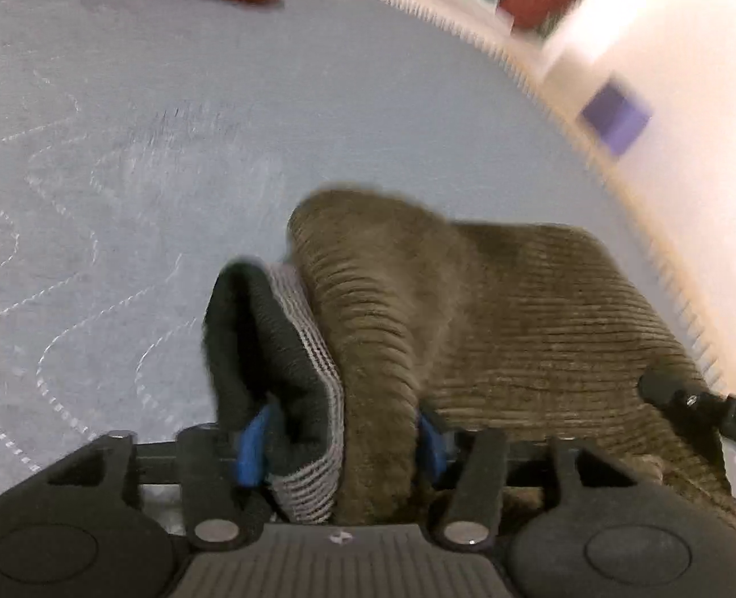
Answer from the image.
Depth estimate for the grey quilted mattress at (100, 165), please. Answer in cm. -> 26.1 cm.
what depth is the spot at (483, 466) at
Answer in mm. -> 81 mm.
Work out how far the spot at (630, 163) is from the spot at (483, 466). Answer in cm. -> 149.1 cm.
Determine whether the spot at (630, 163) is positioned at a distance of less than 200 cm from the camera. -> Yes.
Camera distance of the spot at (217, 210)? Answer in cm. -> 29.2 cm.
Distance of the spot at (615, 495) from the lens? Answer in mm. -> 63 mm.
